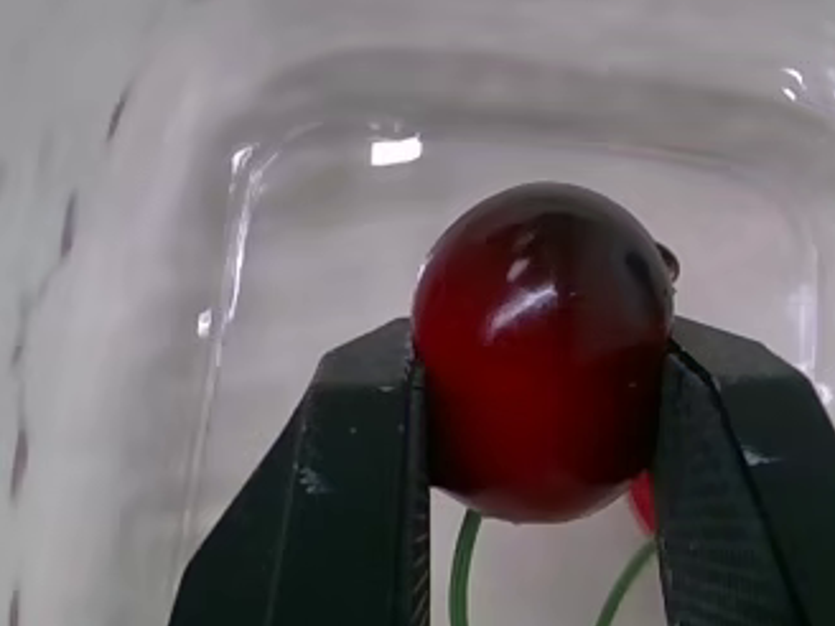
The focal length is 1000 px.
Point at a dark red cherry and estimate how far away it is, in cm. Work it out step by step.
Position in the image: (543, 349)
Edges: (543, 184), (543, 520)
Span in pixels = 520 - 184 = 336 px
Actual span ~ 3.0 cm
Distance from the camera = focal length * actual span / span in pixels = 1000 * 3.0 / 336 = 8.9 cm
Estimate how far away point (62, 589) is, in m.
0.157
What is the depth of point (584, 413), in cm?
8.4
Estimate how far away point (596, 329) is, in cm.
8.4
